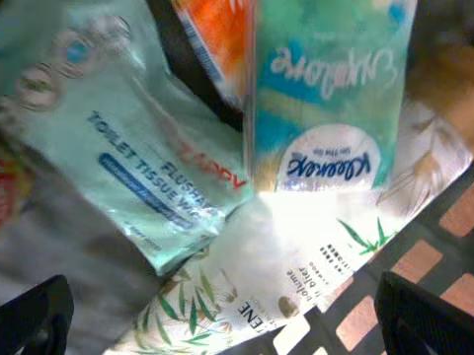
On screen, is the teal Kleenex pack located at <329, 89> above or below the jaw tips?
above
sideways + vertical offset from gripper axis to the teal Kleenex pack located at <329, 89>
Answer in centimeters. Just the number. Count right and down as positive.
[3.2, -5.4]
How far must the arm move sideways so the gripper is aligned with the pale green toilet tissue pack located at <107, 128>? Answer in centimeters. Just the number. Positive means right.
-4.5
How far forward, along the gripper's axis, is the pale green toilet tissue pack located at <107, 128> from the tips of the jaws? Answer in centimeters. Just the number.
4.7
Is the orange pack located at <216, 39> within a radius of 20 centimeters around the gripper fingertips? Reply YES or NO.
YES
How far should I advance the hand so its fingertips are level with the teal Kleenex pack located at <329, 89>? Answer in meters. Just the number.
0.029
